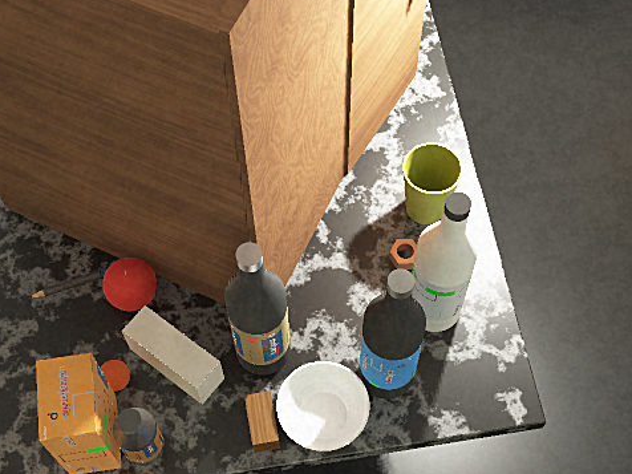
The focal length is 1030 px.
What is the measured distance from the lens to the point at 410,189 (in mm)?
1430

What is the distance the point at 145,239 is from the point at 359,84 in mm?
355

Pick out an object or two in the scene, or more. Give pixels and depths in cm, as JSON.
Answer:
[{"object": "bowl", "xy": [323, 405], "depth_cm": 138.8}, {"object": "ball", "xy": [116, 373], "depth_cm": 137.1}, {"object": "nut", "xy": [402, 246], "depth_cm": 148.8}, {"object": "bottle", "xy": [138, 436], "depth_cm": 127.5}]

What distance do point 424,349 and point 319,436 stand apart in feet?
0.63

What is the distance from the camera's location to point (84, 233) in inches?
57.95

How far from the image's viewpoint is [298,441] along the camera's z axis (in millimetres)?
1322

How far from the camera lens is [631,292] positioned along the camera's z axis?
7.050 feet

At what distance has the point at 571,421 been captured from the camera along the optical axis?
2025 mm

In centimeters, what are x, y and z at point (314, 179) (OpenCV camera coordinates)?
(-0.3, -7.6, 138.3)

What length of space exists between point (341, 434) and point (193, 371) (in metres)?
0.21

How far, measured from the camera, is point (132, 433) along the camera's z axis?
4.151 ft

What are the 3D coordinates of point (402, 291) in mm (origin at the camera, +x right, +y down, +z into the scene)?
(96, 60, 1139)

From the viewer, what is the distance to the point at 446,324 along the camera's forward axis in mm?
1423

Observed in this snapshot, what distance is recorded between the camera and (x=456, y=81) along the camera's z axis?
2.39 meters
